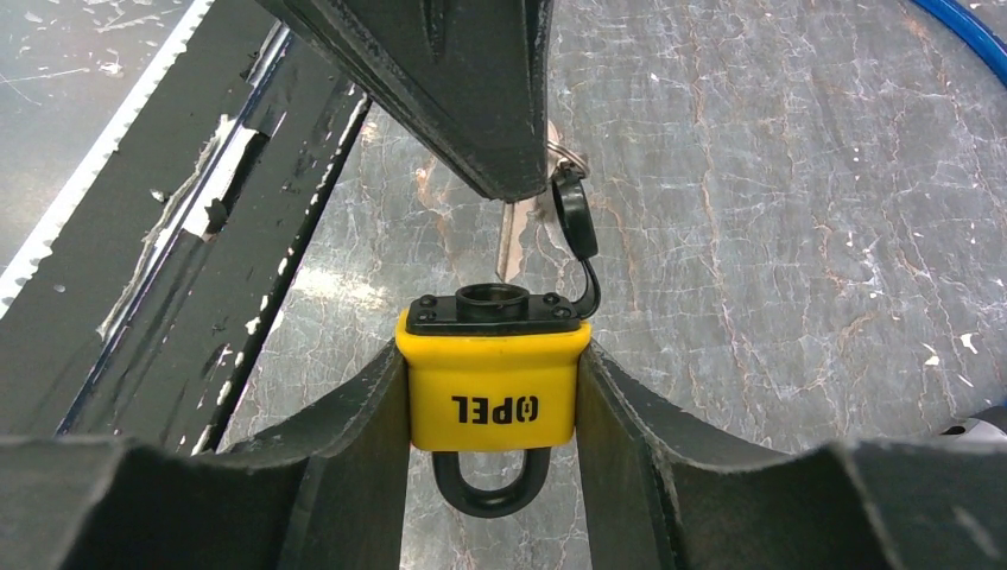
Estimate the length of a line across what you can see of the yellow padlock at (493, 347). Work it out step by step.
Real size ≈ 4.3 cm
Endpoints: (493, 284), (493, 450)
Apparent size = 450 - 284 = 166 px
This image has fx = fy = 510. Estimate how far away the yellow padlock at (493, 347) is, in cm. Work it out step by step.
Distance = focal length * real size / apparent size = 510 * 4.3 / 166 = 13.2 cm
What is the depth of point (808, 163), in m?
0.306
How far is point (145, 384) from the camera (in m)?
0.236
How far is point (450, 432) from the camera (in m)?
0.130
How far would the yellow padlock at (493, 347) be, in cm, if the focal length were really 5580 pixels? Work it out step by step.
Distance = focal length * real size / apparent size = 5580 * 4.3 / 166 = 144.5 cm
